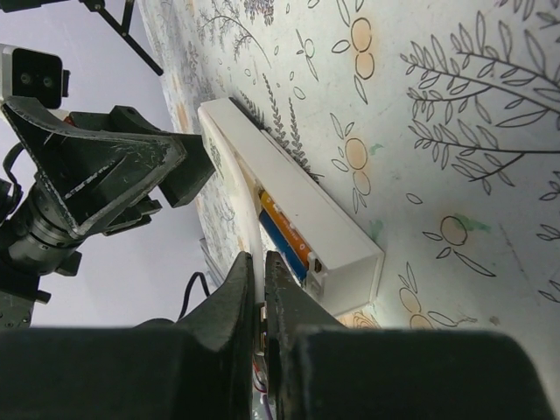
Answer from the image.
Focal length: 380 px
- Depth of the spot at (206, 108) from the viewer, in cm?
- Around 22.2 centimeters.
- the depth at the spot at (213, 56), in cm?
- 25.3 centimeters, roughly.
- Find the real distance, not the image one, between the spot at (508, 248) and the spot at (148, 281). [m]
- I get 0.725 meters.
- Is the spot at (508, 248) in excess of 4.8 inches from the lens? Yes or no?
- no
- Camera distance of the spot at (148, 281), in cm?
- About 72.6 centimeters from the camera.
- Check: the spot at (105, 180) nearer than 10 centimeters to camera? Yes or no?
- no
